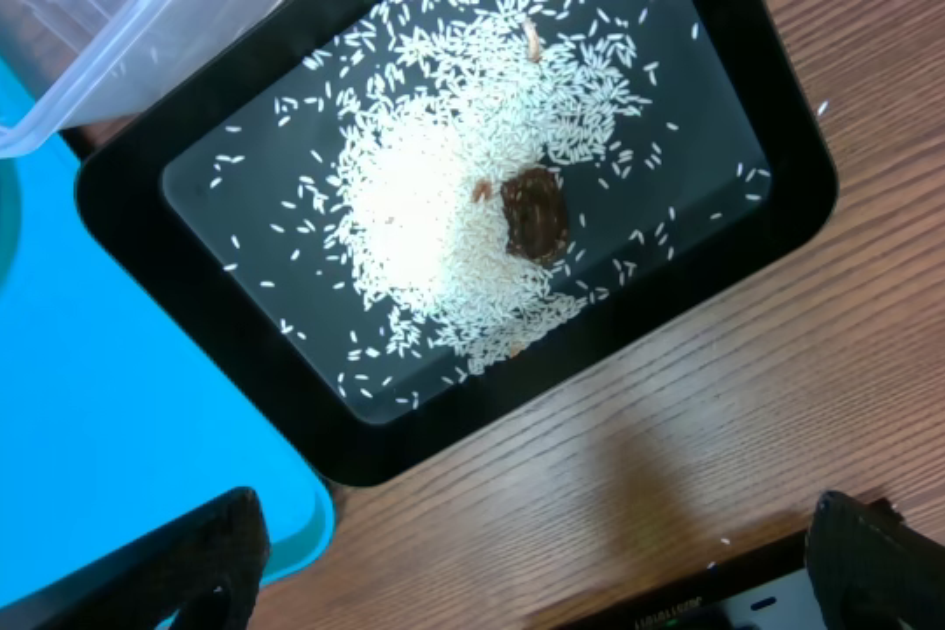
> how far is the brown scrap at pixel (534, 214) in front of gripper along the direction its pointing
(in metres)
0.174 metres
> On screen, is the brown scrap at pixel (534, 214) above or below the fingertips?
above
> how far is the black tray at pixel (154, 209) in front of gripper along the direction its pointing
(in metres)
0.181 metres
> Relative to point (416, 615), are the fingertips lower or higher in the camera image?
higher
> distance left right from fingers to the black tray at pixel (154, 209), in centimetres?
left 17.5 centimetres
